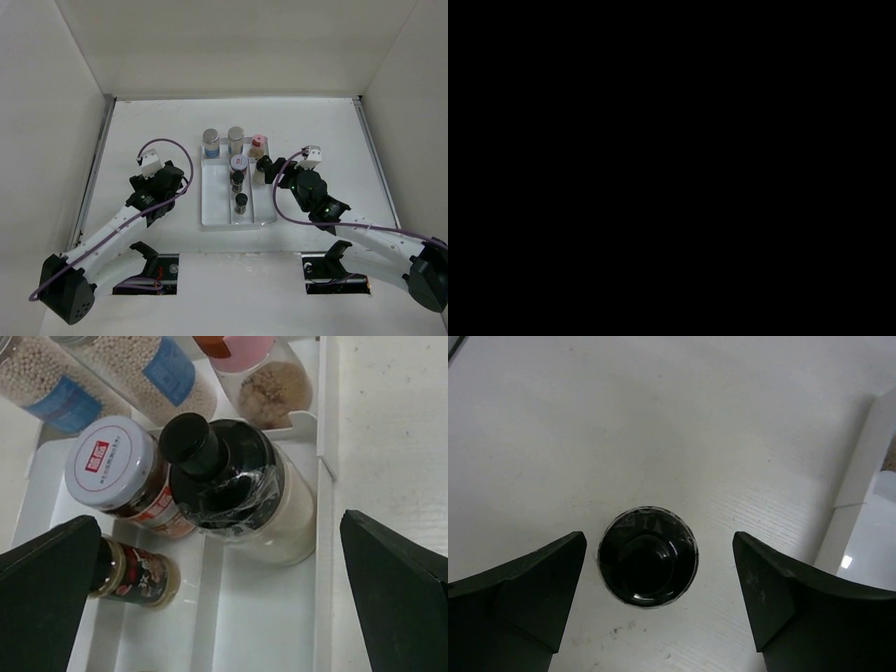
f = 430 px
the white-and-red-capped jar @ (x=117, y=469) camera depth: 26 centimeters
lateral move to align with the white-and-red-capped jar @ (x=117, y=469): Left by 6 centimeters
